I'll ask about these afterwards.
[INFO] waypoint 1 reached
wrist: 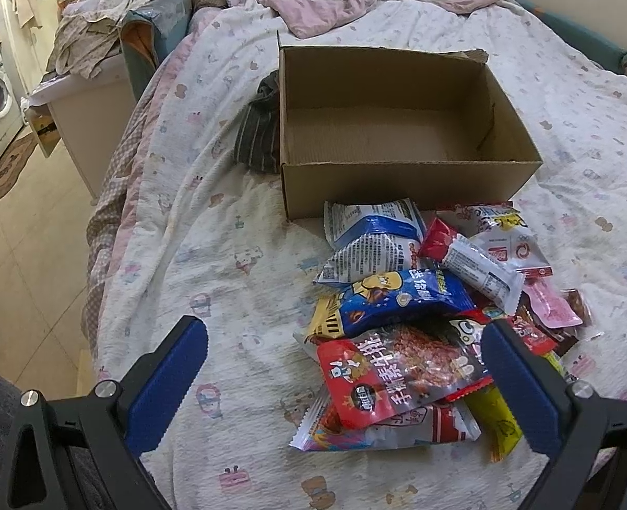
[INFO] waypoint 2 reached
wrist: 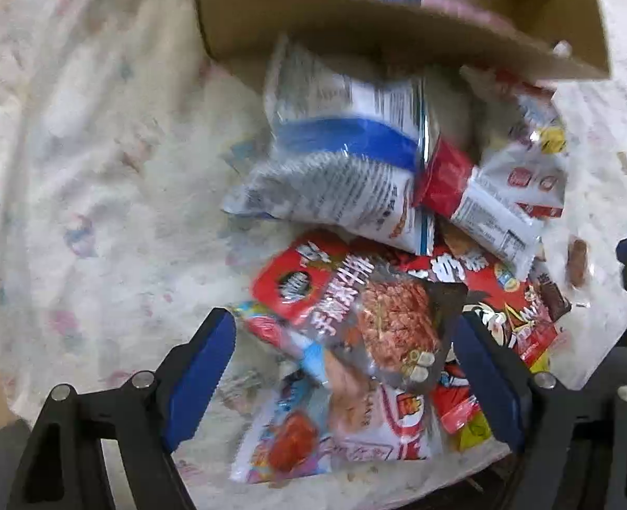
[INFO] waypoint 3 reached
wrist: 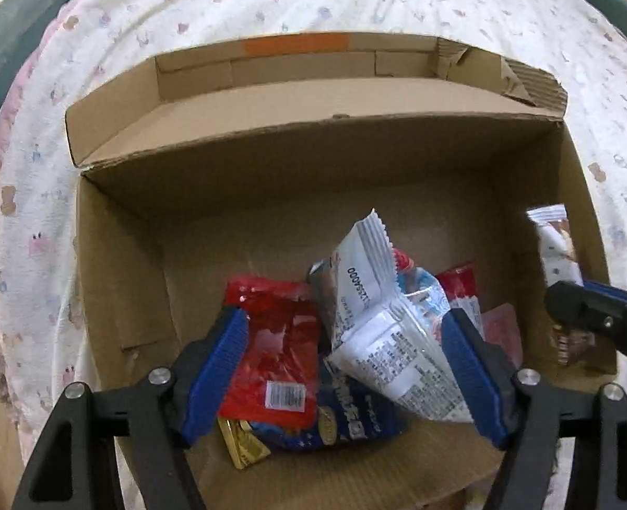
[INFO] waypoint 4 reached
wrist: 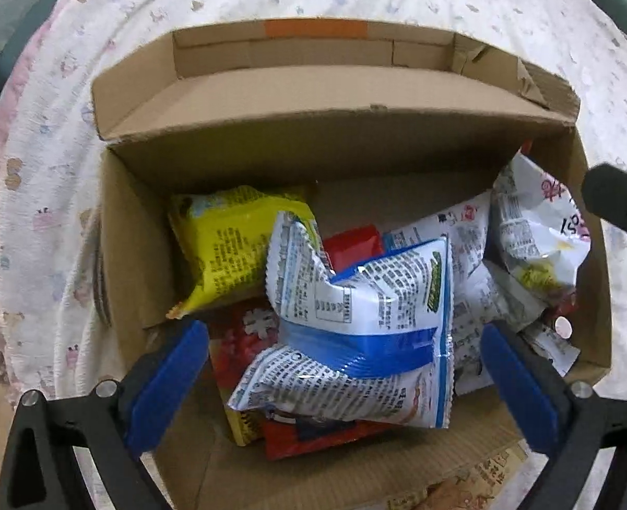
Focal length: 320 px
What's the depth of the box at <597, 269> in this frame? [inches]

6.2 inches.

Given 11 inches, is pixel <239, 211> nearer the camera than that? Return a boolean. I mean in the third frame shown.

True

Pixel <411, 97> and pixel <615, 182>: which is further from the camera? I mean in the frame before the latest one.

Pixel <615, 182>.

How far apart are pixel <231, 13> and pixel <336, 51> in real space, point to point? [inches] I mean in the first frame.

17.0 inches.

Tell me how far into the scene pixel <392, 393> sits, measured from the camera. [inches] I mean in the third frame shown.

5.0 inches.

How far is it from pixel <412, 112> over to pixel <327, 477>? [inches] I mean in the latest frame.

7.6 inches.

